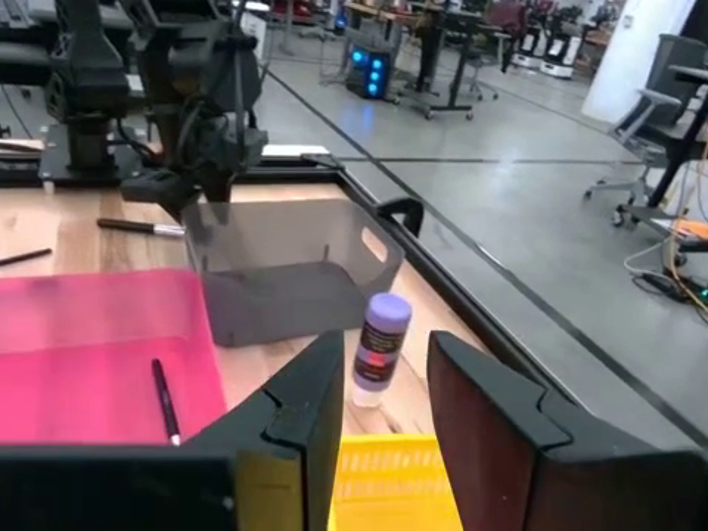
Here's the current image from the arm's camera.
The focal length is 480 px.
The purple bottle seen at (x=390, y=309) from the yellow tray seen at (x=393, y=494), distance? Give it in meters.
0.128 meters

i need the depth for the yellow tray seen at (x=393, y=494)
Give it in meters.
0.325 meters

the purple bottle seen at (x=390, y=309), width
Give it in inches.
1.2 inches

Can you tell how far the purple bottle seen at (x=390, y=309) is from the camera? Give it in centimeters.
35.5 centimeters

